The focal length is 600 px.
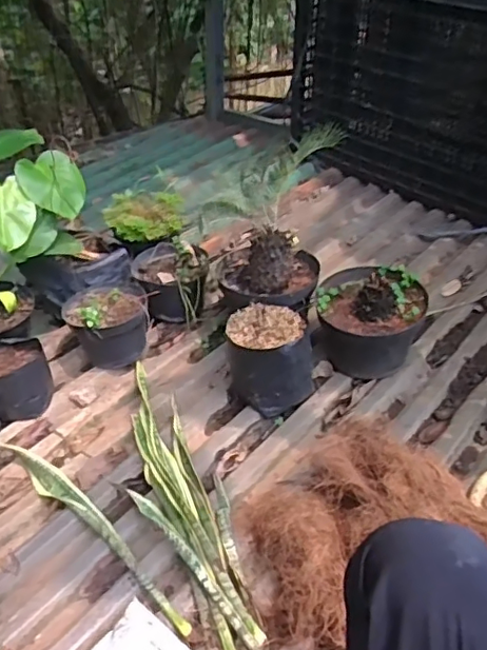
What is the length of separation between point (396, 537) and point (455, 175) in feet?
4.62

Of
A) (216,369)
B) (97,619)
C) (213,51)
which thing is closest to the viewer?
(97,619)

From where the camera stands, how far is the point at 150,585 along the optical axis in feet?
2.86

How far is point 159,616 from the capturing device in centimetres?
84.1

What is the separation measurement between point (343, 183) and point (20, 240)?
3.688 feet

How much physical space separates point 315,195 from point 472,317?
73.0 cm

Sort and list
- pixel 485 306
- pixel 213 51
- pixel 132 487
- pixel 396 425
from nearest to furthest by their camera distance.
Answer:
pixel 132 487
pixel 396 425
pixel 485 306
pixel 213 51

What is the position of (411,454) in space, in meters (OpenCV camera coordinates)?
(0.264, 0.203, 0.932)

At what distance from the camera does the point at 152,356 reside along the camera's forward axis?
51.35 inches

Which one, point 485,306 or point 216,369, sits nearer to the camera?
point 216,369

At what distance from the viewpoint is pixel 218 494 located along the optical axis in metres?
0.99

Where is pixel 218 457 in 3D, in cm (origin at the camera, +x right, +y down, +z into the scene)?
(-4.4, 23.8, 107.2)

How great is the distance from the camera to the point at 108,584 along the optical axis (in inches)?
35.04

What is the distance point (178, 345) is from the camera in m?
1.31

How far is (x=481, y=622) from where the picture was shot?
41.1cm

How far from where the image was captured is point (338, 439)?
0.96 meters

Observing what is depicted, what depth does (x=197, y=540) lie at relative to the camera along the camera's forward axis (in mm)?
901

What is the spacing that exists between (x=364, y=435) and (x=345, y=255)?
70.0 centimetres

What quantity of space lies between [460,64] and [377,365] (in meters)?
0.85

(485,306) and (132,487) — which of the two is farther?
(485,306)

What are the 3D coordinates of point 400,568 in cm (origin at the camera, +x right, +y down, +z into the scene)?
(11.5, 17.9, 43.5)

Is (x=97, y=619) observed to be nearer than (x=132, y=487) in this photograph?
Yes

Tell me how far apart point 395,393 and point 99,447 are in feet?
1.88
